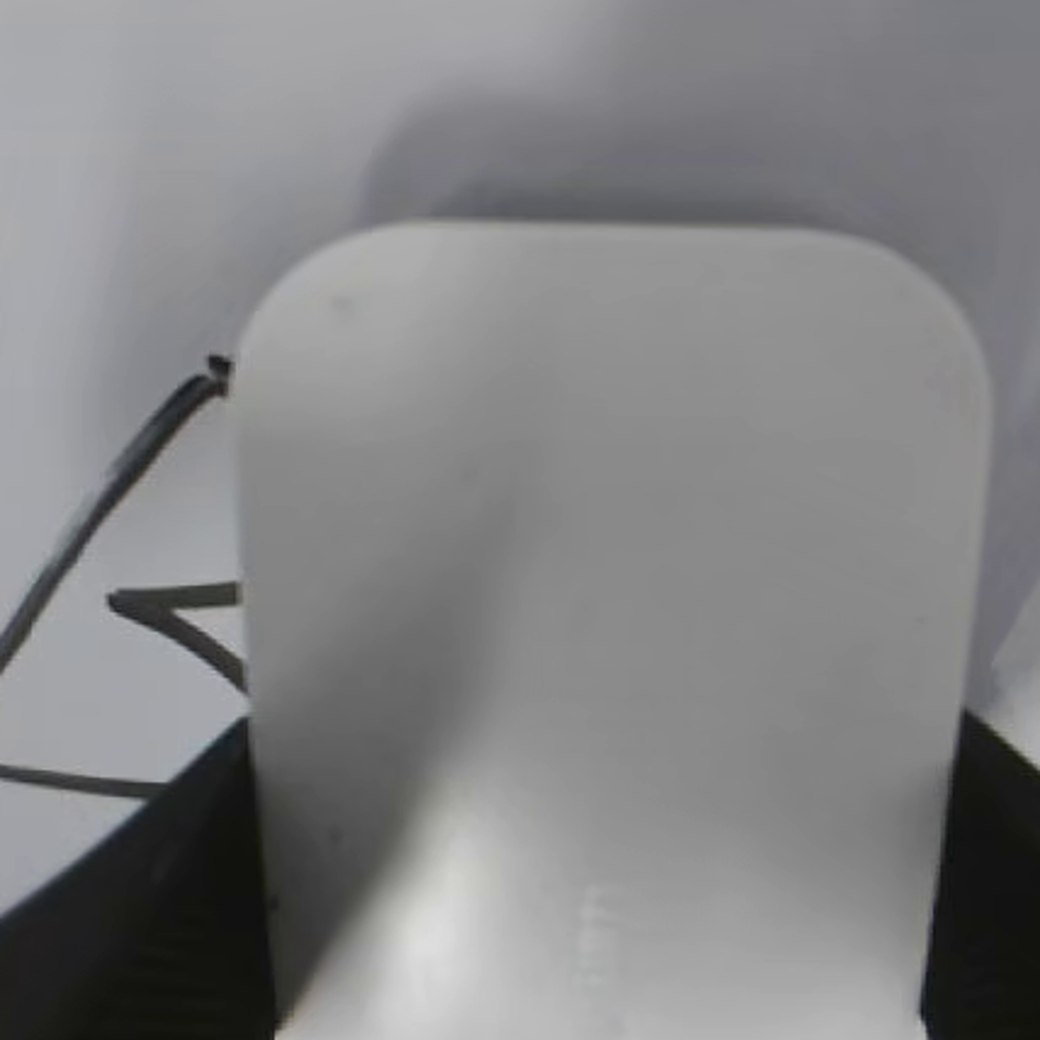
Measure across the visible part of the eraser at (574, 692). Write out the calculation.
Real size ≈ 5.9 cm
Edges: (251, 692), (961, 692)
Apparent size = 961 - 251 = 710 px
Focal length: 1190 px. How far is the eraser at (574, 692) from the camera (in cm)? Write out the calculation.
Distance = focal length · real size / apparent size = 1190 · 5.9 / 710 = 9.9 cm
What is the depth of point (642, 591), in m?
0.10
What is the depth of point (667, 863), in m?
0.10
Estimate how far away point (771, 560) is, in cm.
9.6
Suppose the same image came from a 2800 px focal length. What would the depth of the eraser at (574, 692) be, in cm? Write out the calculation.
Distance = focal length · real size / apparent size = 2800 · 5.9 / 710 = 23.3 cm
